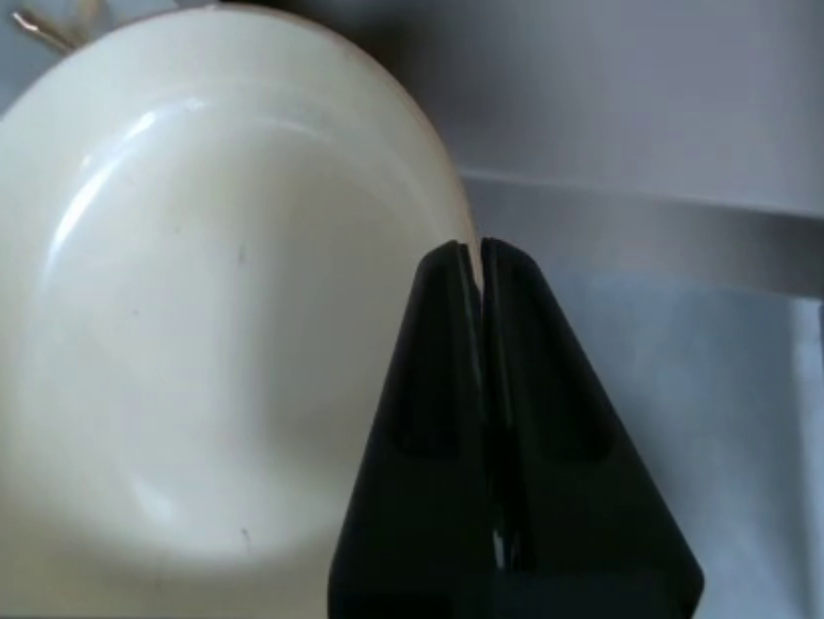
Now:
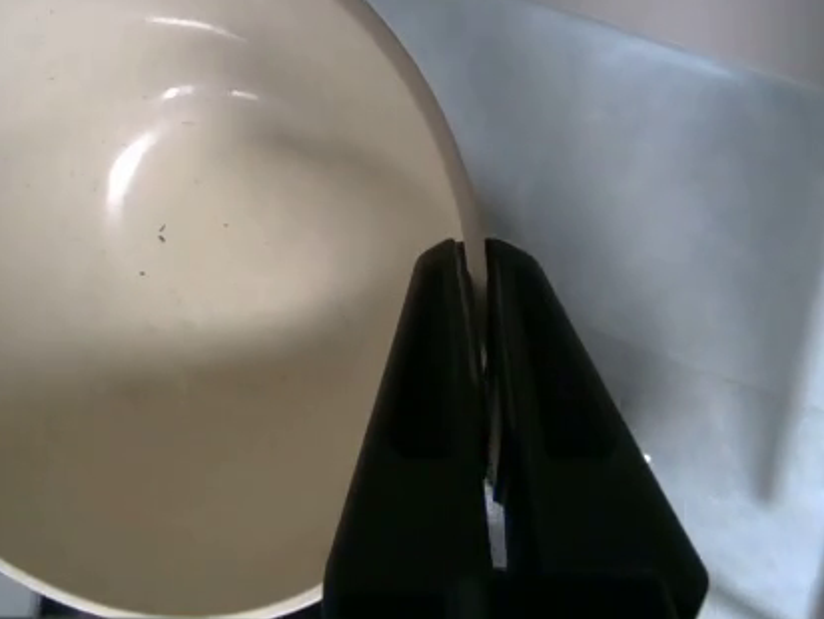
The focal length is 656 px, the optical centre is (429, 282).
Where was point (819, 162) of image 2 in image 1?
[772, 337]
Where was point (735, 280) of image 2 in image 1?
[736, 431]
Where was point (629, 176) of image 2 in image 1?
[639, 362]
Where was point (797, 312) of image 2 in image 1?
[791, 452]
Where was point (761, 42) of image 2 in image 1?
[688, 265]
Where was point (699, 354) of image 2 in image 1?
[724, 494]
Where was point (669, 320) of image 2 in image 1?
[693, 468]
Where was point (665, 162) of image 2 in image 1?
[662, 349]
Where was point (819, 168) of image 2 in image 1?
[774, 341]
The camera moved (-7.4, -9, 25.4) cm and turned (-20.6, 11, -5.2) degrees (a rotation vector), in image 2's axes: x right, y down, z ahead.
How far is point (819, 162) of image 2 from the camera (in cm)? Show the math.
Match in image 1: (772, 337)
Lens distortion: small
Corrected for the turn = (772, 337) rotated by (20.6, -11, 5.2) degrees = (635, 125)
Disparity in x = 635 - 819 = -184 px
Pixels from centre = 635 - 429 = 206 px
Depth = (focal length * move right - pixels from centre * move ahead) / disparity = (656 * (-7.4) - 206 * 25.4) / (-184) = (-4854.4 - 5232.4) / (-184) = -10086.8 / (-184) = 54.8 cm
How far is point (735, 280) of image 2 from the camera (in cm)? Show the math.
Match in image 1: (736, 431)
Lens distortion: small
Corrected for the turn = (736, 431) rotated by (20.6, -11, 5.2) degrees = (585, 209)
Disparity in x = 585 - 735 = -150 px
Pixels from centre = 585 - 429 = 156 px
Depth = (focal length * move right - pixels from centre * move ahead) / disparity = (656 * (-7.4) - 156 * 25.4) / (-150) = (-4854.4 - 3962.4) / (-150) = -8816.8 / (-150) = 58.8 cm
